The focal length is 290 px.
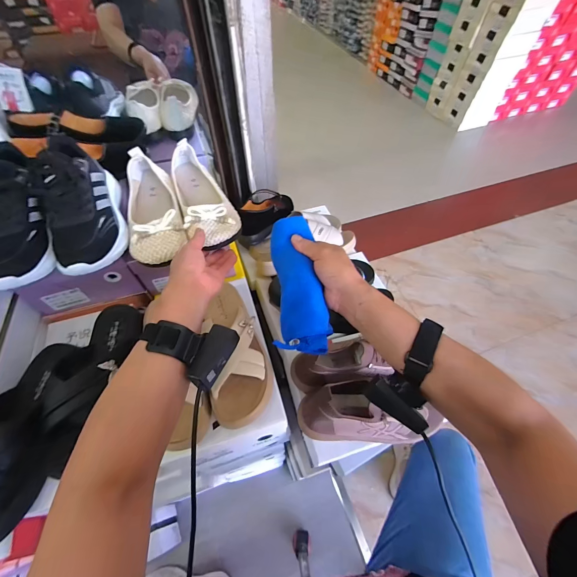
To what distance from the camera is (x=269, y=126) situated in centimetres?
87.0

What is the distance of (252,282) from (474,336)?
3.504 feet

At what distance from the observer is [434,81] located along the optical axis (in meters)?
2.217

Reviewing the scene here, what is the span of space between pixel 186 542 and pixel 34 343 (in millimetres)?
720

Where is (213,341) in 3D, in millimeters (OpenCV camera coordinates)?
(-86, 61, 331)

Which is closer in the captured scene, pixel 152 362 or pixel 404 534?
pixel 152 362

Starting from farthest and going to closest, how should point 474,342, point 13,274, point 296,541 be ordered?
point 474,342, point 296,541, point 13,274

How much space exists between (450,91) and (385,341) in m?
2.580

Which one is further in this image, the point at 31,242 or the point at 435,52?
the point at 435,52

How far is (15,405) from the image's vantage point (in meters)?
0.407

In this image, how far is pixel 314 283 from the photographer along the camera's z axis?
1.232ft

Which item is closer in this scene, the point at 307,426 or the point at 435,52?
the point at 307,426

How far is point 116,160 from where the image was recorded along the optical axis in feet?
1.792

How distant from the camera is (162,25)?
3.331 feet

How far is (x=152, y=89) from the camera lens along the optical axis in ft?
2.494

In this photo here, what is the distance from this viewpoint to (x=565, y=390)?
107.1cm

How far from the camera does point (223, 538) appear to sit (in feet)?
2.742

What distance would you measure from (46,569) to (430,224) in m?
1.955

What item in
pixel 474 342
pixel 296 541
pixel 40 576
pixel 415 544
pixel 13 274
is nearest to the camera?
pixel 40 576

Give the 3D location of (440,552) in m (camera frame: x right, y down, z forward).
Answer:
(0.224, 0.390, 0.426)

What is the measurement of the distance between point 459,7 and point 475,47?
0.272 meters

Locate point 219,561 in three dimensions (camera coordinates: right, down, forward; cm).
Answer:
(-19.5, 76.8, 81.1)

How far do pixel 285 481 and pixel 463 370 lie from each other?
810 mm
